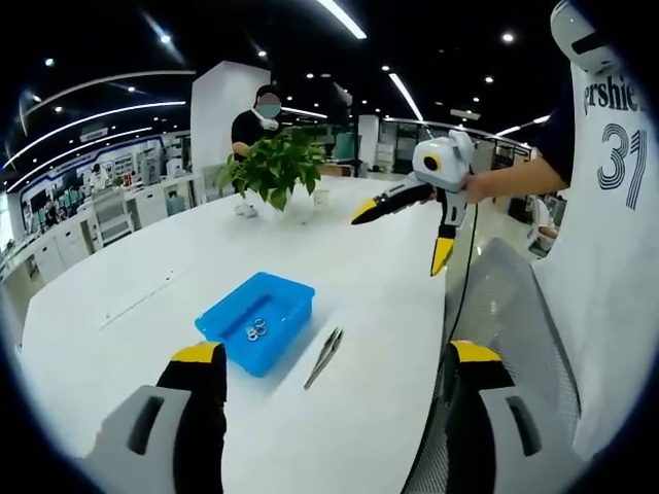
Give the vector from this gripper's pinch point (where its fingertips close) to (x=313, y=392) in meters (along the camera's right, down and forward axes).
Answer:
(-0.028, 0.127, 0.118)

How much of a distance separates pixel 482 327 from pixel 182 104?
5.275m

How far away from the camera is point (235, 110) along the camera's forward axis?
120.86 inches

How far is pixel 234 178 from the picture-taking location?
0.650 metres

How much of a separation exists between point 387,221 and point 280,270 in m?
0.489

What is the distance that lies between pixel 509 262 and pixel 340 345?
1.025 ft

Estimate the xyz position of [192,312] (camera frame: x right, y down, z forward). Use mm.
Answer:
(-271, 124, 342)

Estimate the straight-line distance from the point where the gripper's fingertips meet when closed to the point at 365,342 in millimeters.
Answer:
222

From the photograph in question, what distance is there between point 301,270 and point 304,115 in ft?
20.893

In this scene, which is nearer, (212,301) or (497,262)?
(497,262)

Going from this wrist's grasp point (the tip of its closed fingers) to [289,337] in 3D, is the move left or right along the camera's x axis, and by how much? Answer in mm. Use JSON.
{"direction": "left", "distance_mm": 68}

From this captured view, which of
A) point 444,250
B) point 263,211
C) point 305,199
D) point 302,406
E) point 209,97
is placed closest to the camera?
point 302,406

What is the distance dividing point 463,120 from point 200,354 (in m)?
6.943

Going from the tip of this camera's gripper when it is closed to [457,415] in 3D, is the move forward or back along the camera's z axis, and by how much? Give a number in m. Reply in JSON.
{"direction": "back", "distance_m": 0.062}

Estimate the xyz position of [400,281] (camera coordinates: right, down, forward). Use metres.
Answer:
(0.149, 0.074, 0.463)

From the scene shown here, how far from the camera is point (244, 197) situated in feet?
2.440

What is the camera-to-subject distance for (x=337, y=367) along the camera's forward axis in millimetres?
270

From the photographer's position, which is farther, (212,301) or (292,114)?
(292,114)

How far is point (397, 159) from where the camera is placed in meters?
5.829

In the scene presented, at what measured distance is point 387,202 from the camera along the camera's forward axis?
0.983 ft

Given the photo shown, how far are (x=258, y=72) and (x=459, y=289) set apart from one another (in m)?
4.573

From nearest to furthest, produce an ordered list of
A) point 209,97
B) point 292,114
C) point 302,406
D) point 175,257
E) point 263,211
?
point 302,406
point 175,257
point 263,211
point 209,97
point 292,114

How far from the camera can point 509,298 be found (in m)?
0.244

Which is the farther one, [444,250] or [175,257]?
[175,257]

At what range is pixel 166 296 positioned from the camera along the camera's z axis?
14.56 inches

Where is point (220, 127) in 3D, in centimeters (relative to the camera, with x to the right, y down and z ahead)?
(-198.5, -214.9, 305.3)

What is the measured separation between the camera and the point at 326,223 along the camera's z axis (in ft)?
2.548
